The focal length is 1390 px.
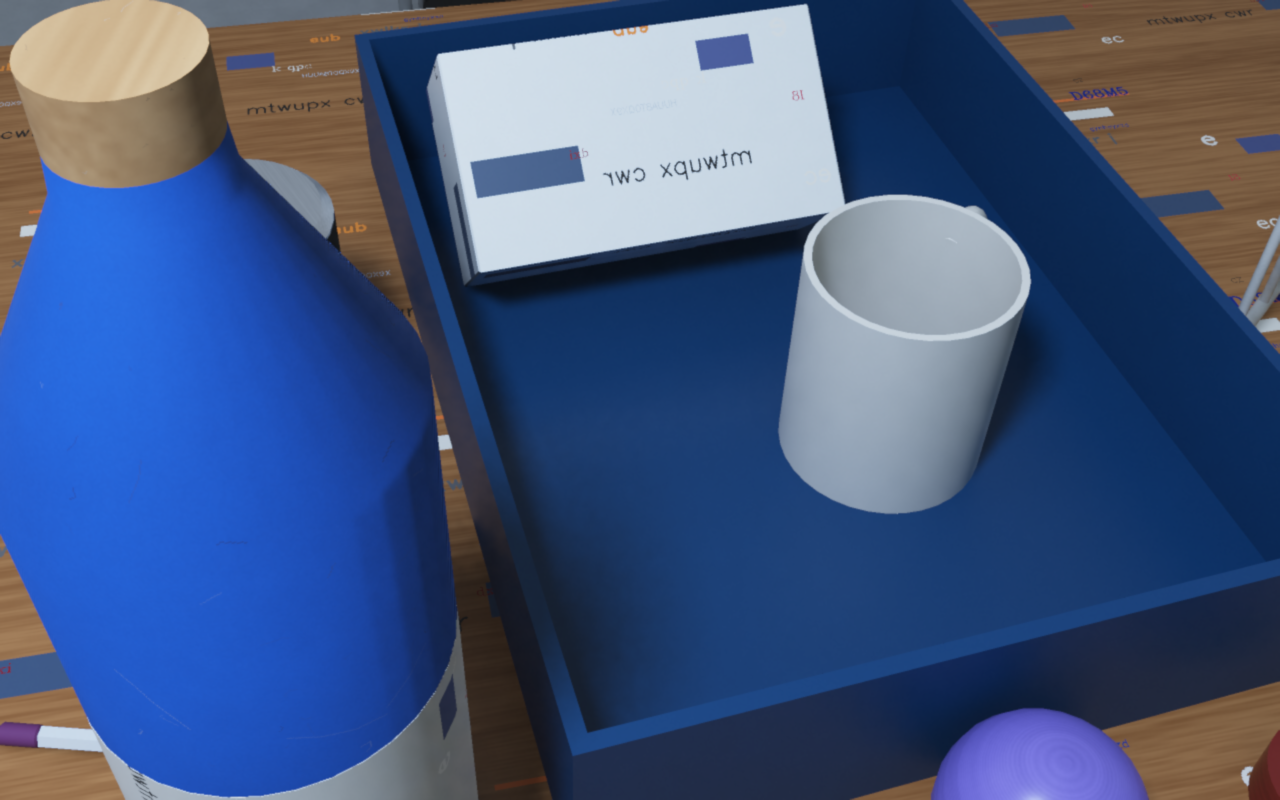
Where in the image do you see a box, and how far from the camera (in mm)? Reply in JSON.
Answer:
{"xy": [632, 142], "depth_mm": 603}

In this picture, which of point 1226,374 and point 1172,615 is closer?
point 1172,615

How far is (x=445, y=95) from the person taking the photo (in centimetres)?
58.5

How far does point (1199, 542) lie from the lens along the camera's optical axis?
1.814 feet

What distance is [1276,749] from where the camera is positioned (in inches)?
18.50

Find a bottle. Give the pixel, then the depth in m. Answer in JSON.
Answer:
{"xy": [218, 450], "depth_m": 0.239}

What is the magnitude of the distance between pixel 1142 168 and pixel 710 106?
0.264m

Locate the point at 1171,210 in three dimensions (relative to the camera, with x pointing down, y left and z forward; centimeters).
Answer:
(-9.6, -27.0, 70.9)

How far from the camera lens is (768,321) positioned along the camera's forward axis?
2.089 ft

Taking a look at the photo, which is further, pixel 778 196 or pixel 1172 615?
pixel 778 196

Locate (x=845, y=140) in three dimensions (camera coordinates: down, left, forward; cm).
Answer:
(-13.8, -10.9, 73.8)

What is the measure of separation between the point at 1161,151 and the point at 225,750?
621mm

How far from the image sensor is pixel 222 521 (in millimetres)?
243

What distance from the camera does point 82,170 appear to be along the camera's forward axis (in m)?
0.218

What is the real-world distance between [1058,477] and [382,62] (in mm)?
368

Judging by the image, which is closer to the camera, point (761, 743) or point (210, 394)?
point (210, 394)

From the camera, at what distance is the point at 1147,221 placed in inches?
22.82

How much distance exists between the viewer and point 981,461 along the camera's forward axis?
58.0cm

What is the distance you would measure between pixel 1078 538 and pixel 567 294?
0.821ft
